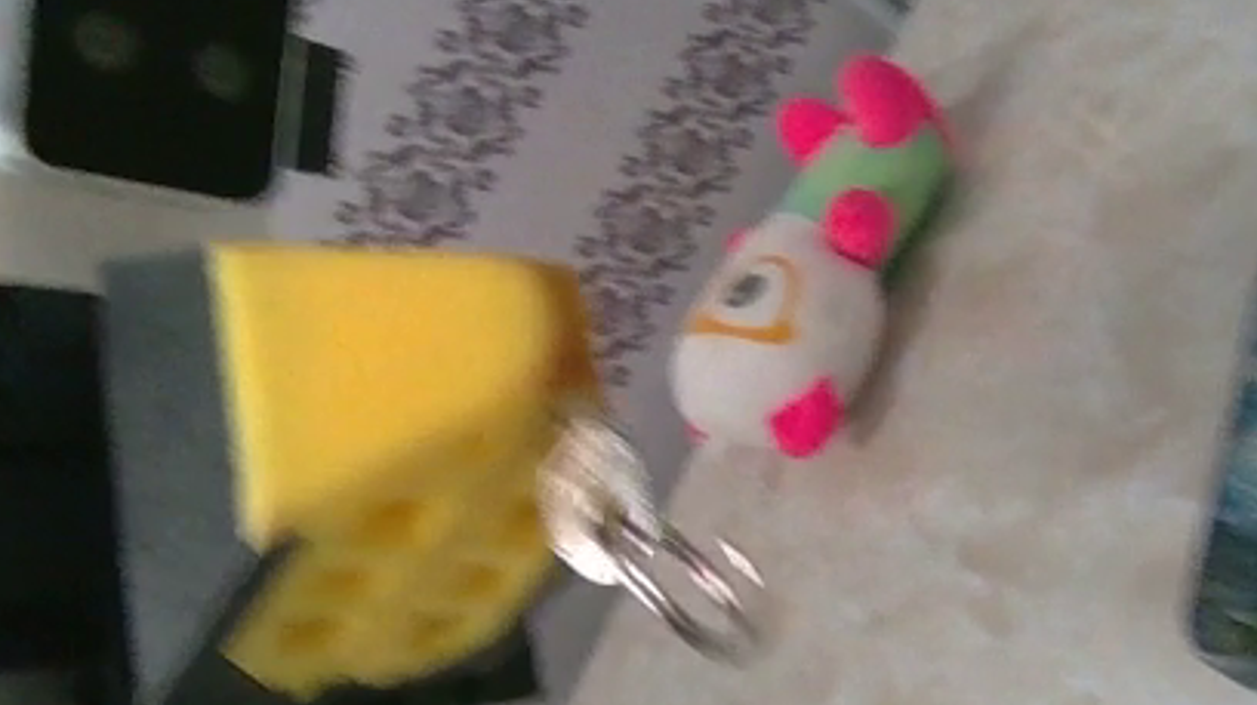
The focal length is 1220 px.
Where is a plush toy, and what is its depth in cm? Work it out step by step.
Pixel: (781, 334)
Opposite edges: (735, 440), (902, 70)
Apparent span = sqrt((902 - 735)^2 + (440 - 70)^2) = 406 px
Real span ≈ 19.0 cm
Depth = focal length * real span / apparent span = 1220 * 19.0 / 406 = 57.1 cm
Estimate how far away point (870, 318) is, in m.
0.556
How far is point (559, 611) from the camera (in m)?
0.746
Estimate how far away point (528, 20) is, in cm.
73.4
